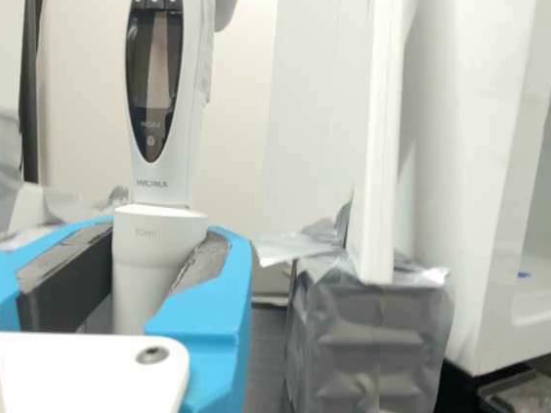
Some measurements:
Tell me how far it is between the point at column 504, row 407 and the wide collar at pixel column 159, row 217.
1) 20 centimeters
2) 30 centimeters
2
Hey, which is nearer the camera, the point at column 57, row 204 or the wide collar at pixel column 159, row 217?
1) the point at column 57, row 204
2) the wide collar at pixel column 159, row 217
2
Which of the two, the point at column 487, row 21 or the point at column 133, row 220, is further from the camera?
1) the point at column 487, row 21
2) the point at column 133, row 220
1
